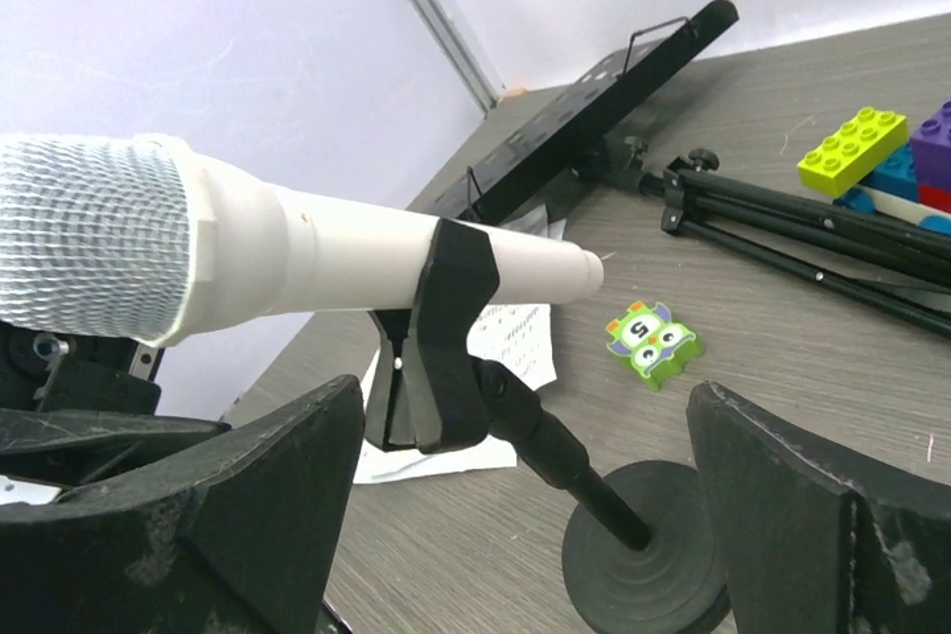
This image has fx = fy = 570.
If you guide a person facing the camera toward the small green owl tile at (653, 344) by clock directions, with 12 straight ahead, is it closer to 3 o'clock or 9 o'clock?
9 o'clock

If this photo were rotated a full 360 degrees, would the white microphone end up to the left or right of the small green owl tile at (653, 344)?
Left

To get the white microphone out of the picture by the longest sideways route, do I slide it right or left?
Right

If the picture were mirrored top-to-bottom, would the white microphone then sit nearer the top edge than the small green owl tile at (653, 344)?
No

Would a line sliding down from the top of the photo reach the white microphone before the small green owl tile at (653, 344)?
Yes

